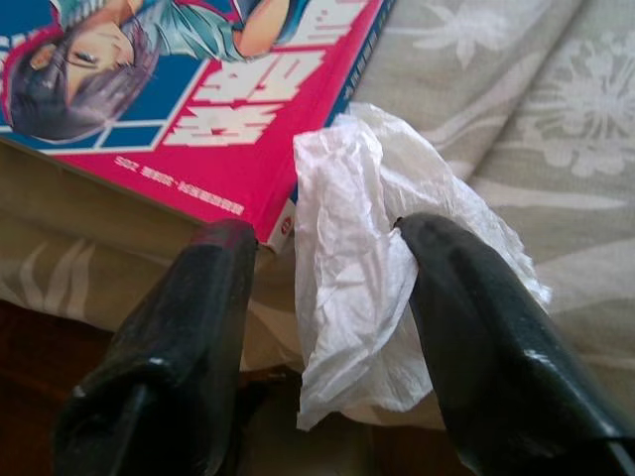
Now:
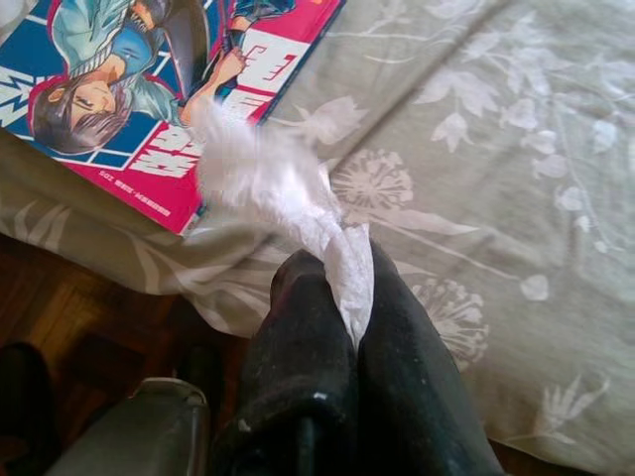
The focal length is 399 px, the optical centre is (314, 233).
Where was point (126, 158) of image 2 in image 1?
[157, 128]
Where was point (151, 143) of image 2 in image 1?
[196, 97]
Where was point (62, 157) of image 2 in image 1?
[55, 147]
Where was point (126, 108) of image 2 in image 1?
[150, 53]
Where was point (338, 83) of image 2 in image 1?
out of view
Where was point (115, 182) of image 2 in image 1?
[142, 172]
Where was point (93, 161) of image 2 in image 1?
[104, 144]
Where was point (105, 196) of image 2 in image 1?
[136, 209]
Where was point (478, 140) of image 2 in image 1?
out of view
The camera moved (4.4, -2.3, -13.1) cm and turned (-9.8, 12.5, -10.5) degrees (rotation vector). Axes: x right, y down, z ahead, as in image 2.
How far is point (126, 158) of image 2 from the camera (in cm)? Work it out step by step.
Same point in image 1: (157, 128)
Lens distortion: small
With the camera's turn undone = (157, 128) rotated by (9.8, -12.5, 10.5) degrees = (63, -10)
Parallax in y = -10 - 158 = -168 px
Pixels from centre = -10 - 233 = -243 px
Depth = (focal length * move down - pixels from centre * move ahead) / parallax = (399 * (-2.3) - (-243) * (-13.1)) / (-168) = (-917.7 - 3183.3) / (-168) = -4101 / (-168) = 24.4 cm
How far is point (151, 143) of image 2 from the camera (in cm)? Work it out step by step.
Same point in image 1: (196, 97)
Lens distortion: small
With the camera's turn undone = (196, 97) rotated by (9.8, -12.5, 10.5) degrees = (118, -35)
Parallax in y = -35 - 143 = -178 px
Pixels from centre = -35 - 233 = -268 px
Depth = (focal length * move down - pixels from centre * move ahead) / parallax = (399 * (-2.3) - (-268) * (-13.1)) / (-178) = (-917.7 - 3510.8) / (-178) = -4428.5 / (-178) = 24.9 cm
